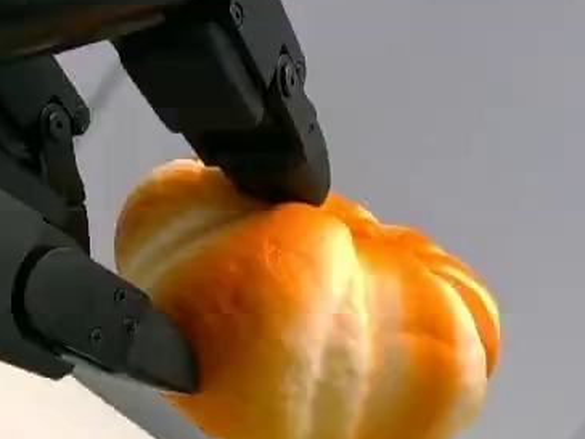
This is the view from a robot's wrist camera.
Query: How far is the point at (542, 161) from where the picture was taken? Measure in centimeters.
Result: about 38.1cm
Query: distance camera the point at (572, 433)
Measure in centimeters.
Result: about 39.2cm
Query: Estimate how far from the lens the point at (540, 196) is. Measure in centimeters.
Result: about 38.3cm
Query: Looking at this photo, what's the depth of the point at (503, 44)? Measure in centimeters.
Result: about 37.8cm
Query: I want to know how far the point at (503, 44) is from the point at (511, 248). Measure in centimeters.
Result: about 11.9cm
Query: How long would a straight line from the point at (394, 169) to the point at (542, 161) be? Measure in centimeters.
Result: about 8.2cm
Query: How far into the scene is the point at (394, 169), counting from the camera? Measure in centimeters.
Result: about 39.3cm
